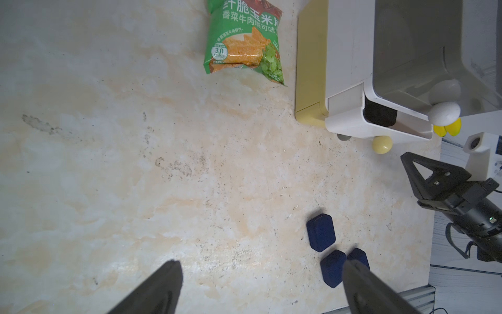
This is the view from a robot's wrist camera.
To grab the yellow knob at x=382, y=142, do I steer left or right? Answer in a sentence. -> With respect to the fingers, the yellow knob at x=382, y=142 is located on the right.
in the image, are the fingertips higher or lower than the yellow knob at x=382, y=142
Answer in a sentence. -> The fingertips are lower in the image.
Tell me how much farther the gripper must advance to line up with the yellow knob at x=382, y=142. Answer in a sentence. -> In the gripper's forward direction, the gap from the tips to the yellow knob at x=382, y=142 measures 204 mm.
